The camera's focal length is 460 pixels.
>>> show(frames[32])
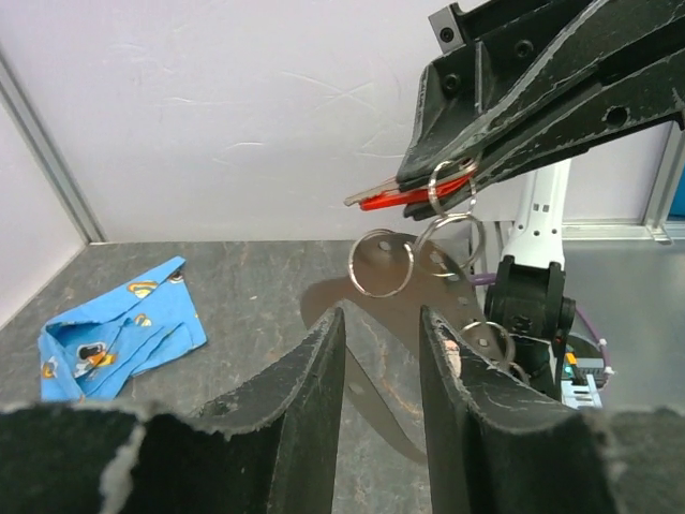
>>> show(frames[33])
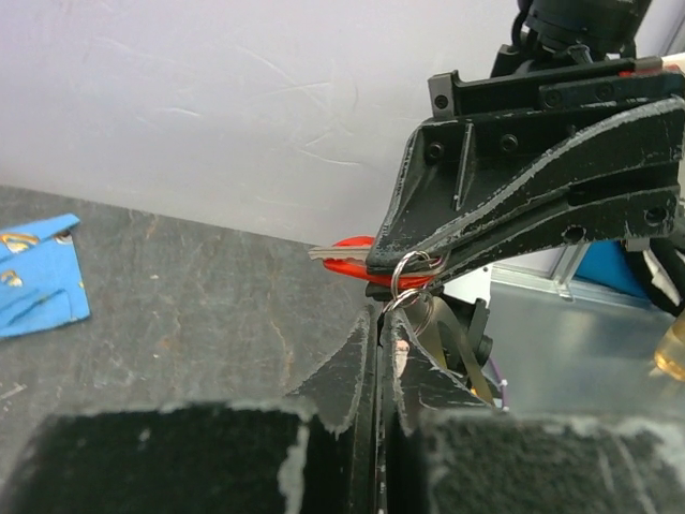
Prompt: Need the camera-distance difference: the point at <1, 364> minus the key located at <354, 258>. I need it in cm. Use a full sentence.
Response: The camera's distance to the point at <1, 364> is greater than its distance to the key located at <354, 258> by 35.5 centimeters.

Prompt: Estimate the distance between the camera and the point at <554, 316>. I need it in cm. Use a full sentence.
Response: The distance between the lens and the point at <554, 316> is 70.9 centimeters.

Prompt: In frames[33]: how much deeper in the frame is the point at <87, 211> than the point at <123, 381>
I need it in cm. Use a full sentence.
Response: Relative to the point at <123, 381>, the point at <87, 211> is further back by 23.8 centimeters.

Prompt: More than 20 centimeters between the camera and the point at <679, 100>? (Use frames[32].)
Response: No.

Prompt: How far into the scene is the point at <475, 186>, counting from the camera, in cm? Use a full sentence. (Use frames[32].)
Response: In camera coordinates, the point at <475, 186> has a depth of 14.0 centimeters.

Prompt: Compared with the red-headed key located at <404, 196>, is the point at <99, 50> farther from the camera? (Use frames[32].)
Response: Yes.

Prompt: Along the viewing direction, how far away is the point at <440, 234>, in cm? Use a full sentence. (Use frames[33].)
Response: The camera sees the point at <440, 234> at a depth of 14.5 centimeters.

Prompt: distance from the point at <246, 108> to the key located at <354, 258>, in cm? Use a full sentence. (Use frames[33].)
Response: Between the point at <246, 108> and the key located at <354, 258>, the distance is 60.1 centimeters.

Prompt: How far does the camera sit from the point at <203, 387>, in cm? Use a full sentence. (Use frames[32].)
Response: The estimated depth of the point at <203, 387> from the camera is 59.4 centimeters.

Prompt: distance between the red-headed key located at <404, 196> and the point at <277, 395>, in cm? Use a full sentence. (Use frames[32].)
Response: The real-world distance between the red-headed key located at <404, 196> and the point at <277, 395> is approximately 8.2 centimeters.

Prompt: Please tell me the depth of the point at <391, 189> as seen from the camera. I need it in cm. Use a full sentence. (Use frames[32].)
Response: The picture puts the point at <391, 189> at a depth of 15.3 centimeters.

